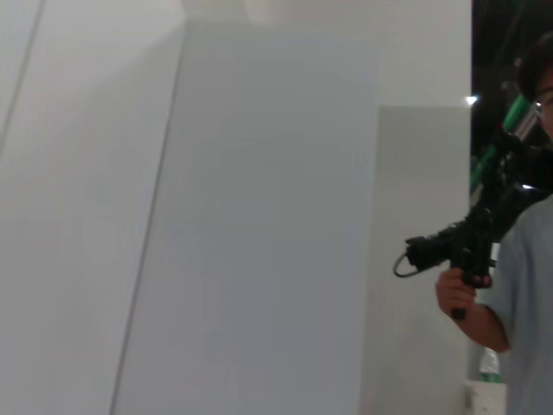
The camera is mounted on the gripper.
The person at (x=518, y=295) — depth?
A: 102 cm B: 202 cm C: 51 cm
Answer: A
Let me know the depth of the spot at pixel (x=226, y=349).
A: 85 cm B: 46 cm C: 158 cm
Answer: A
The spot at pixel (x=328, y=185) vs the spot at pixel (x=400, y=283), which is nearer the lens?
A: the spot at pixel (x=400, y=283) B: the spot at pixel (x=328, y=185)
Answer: B
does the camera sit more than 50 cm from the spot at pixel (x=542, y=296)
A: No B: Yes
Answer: B
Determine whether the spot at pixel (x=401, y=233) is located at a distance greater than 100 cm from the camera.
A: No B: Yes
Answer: B
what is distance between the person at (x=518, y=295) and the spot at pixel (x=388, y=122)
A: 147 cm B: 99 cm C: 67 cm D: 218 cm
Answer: B
